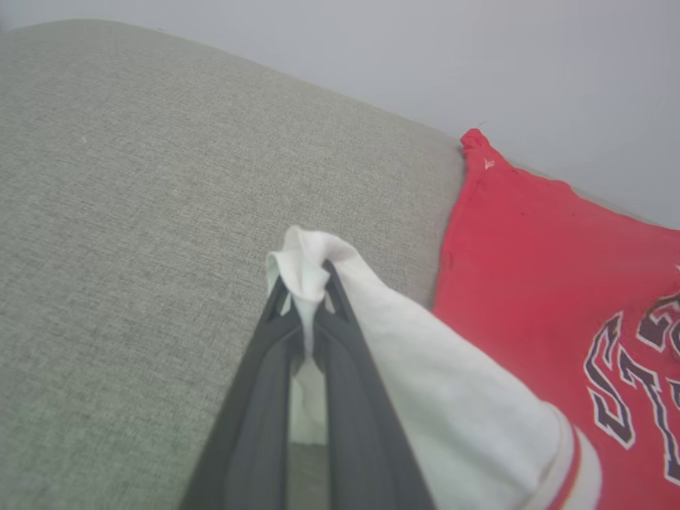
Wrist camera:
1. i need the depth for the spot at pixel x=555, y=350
7.7 inches
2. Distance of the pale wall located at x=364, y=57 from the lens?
21.1 inches
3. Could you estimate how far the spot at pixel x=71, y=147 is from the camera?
7.4 inches
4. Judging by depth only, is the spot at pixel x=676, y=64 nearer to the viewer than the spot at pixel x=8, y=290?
nope
